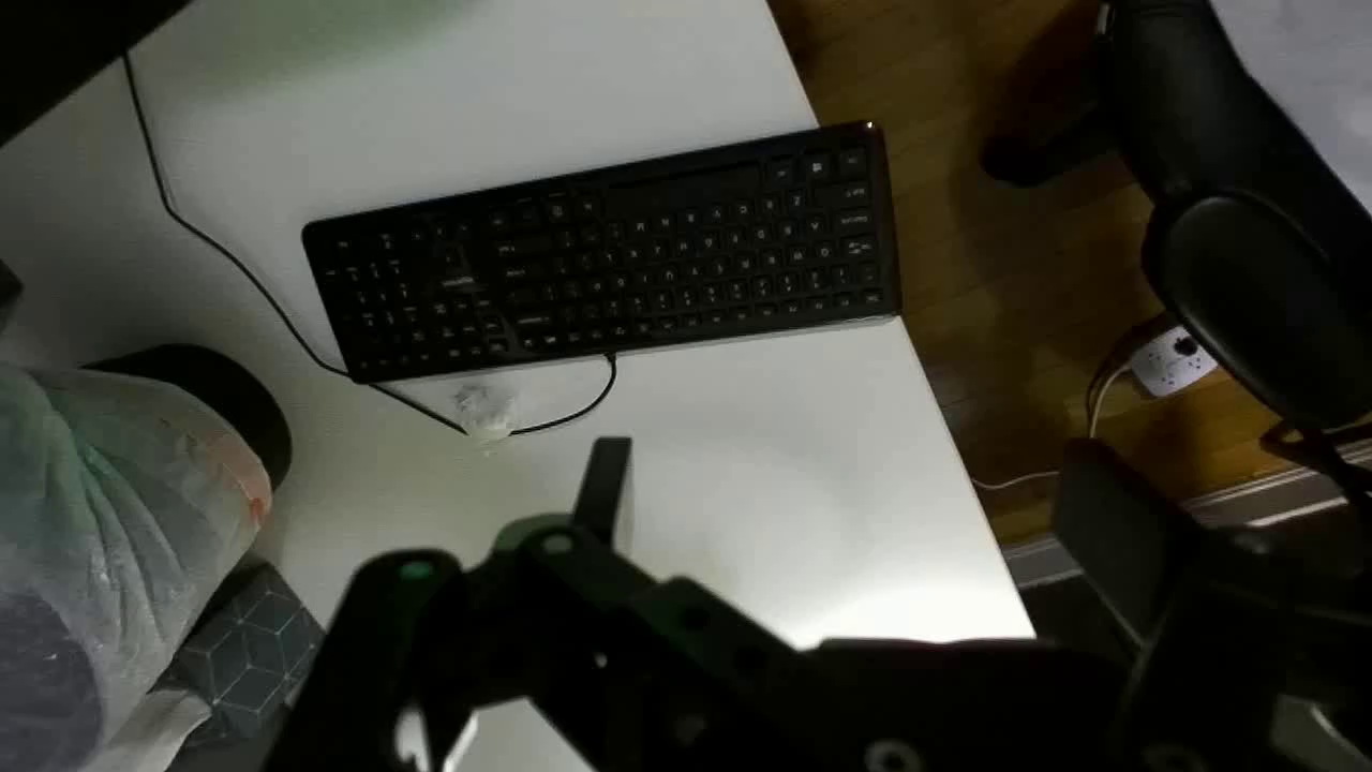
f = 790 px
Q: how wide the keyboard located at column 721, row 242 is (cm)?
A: 13.4 cm
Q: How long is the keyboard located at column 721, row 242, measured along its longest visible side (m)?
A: 0.447 m
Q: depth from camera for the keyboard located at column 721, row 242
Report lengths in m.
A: 0.562 m
